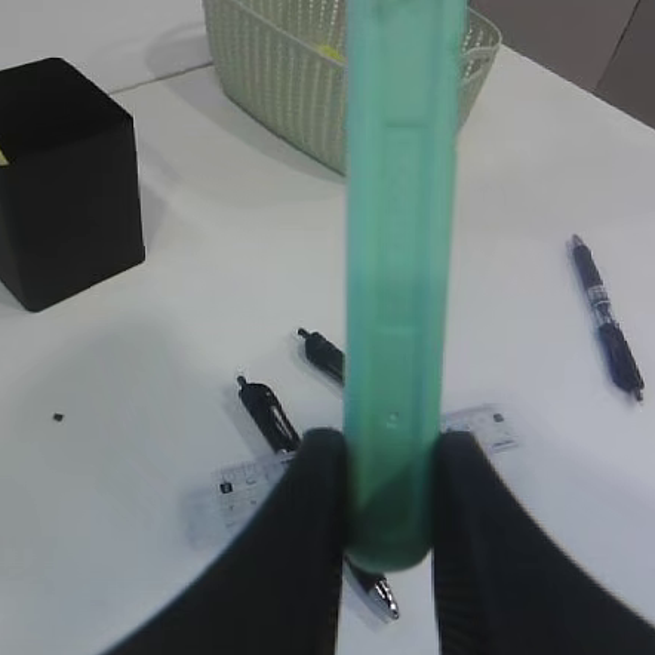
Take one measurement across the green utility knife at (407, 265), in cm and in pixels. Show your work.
Physical size: about 1.4 cm
Opposite edges: (349, 264), (448, 266)
Apparent size = sqrt((448 - 349)^2 + (266 - 264)^2) = 99 px
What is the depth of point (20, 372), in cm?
37.7
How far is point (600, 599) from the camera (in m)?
0.07
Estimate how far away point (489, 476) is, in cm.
10.1
